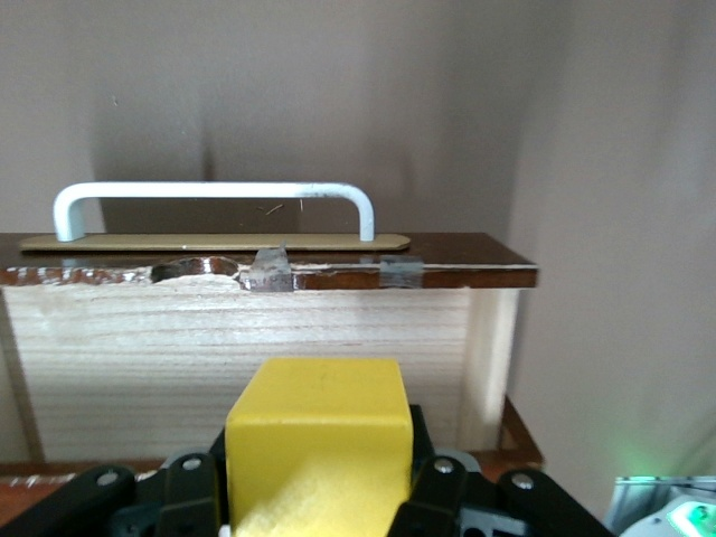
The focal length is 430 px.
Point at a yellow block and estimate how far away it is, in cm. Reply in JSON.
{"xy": [319, 427], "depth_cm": 11.7}
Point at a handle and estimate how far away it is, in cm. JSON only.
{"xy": [68, 207], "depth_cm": 22.3}
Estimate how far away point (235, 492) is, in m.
0.12
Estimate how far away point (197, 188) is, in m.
0.22
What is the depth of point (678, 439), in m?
0.49
